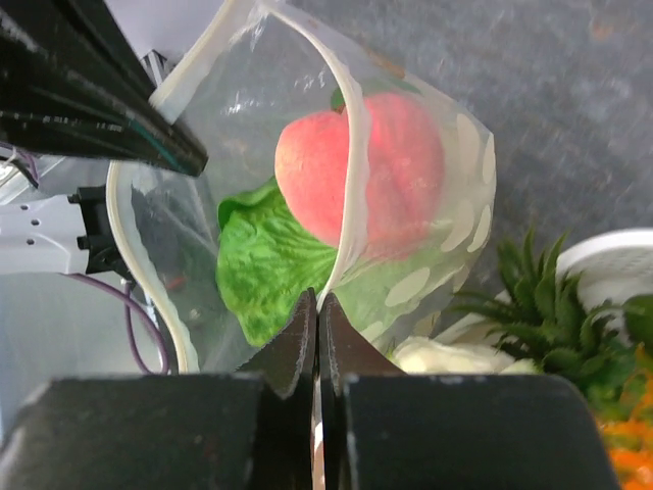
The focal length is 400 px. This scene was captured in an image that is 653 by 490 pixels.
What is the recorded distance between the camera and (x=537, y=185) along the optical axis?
36.0 cm

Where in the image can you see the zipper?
[350, 163]

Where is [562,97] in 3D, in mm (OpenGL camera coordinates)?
(218, 136, -361)

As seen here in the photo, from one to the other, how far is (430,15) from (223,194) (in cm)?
33.8

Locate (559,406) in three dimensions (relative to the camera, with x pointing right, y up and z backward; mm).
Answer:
(19, -13, -32)

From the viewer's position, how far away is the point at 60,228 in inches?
14.01

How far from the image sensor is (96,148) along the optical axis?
0.18 meters

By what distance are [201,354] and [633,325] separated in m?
0.28

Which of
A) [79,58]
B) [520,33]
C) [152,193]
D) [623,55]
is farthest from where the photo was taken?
[520,33]

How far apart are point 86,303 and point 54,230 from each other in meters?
0.27

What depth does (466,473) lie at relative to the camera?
29mm

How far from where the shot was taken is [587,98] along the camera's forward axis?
1.157 feet

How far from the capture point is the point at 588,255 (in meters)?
0.26

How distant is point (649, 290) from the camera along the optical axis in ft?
0.98

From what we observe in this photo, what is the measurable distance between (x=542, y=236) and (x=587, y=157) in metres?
0.08

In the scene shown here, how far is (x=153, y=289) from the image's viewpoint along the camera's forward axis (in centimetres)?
19.1

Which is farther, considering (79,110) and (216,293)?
(216,293)
